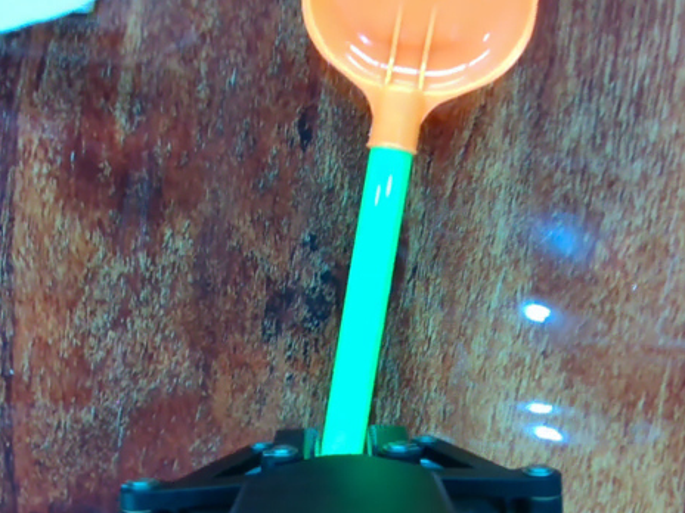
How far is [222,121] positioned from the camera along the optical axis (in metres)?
0.328

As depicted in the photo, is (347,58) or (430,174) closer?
(347,58)

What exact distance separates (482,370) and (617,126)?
0.133m

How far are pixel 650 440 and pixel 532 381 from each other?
0.205ft

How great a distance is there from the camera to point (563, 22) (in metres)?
0.319

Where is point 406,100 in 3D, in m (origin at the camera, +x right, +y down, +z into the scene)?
(0.028, -0.068, 0.293)

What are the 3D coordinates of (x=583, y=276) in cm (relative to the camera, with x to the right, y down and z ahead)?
(11.6, 1.0, 31.9)

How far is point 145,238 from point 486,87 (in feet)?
0.595

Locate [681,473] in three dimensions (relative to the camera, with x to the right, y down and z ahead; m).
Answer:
(0.162, 0.104, 0.317)

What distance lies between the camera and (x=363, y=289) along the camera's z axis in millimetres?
270

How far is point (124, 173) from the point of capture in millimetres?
331

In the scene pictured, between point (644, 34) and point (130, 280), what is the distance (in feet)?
0.898

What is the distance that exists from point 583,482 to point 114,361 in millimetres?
236

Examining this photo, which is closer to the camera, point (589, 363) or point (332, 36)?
point (332, 36)

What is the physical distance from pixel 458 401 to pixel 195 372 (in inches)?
5.11

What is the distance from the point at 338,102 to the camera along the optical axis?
0.325m

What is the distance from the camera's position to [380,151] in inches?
11.48

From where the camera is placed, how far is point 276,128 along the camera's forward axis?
32.7 cm

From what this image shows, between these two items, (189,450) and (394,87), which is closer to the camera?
(394,87)

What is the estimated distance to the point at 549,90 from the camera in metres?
0.320

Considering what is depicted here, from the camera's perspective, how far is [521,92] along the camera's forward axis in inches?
12.61
